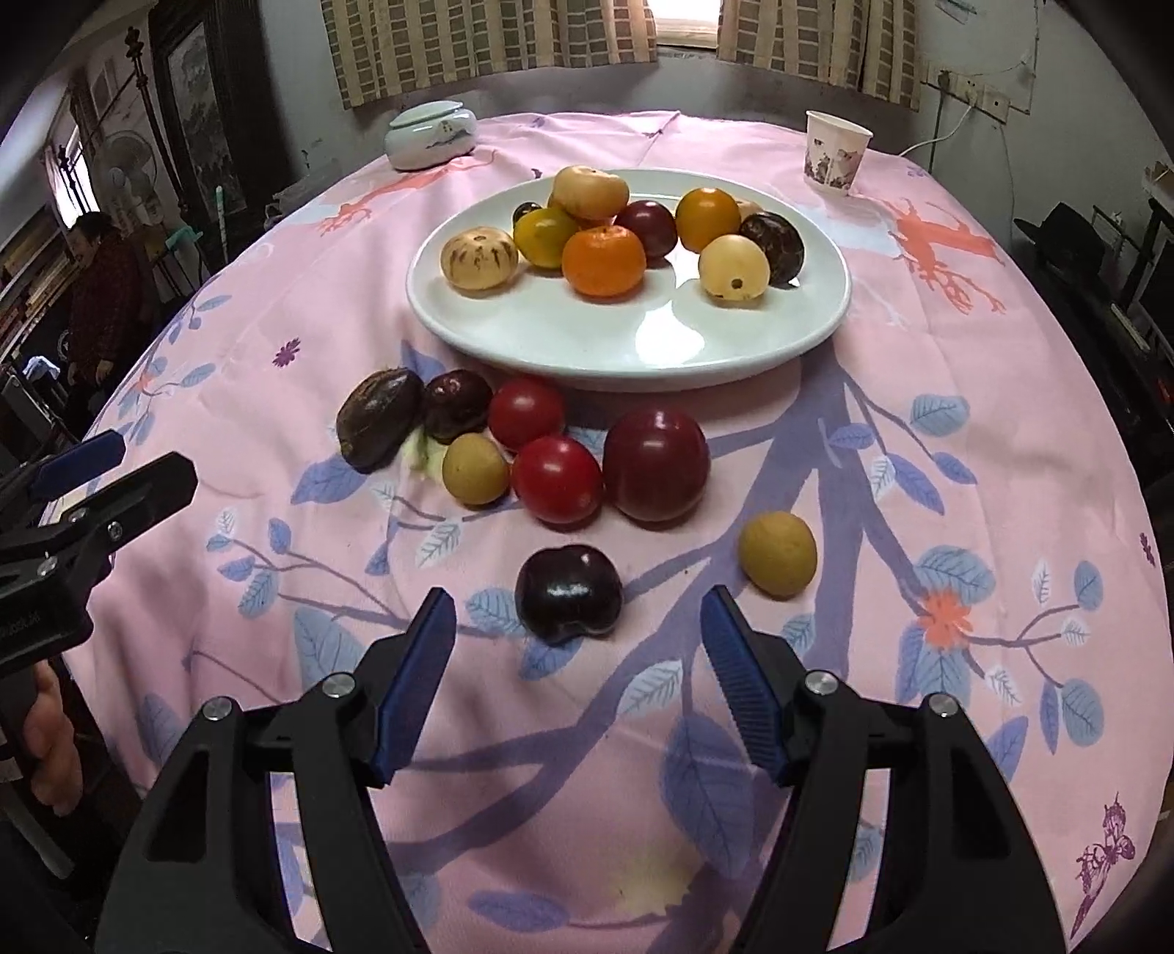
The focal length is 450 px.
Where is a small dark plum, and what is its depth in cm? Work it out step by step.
Position in the image: (569, 591)
Opposite edges: (515, 603), (621, 583)
Apparent size = √((621 − 515)² + (603 − 583)²) = 108 px
Physical size ≈ 3.3 cm
Distance = focal length × physical size / apparent size = 450 × 3.3 / 108 = 13.8 cm
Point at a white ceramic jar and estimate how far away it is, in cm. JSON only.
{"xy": [430, 133], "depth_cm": 44.4}
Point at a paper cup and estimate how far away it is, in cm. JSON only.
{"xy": [837, 144], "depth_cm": 29.4}
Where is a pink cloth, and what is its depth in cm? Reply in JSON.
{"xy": [572, 793], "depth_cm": 11.1}
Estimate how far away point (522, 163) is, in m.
0.404
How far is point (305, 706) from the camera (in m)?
0.063
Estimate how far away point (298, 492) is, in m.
0.183
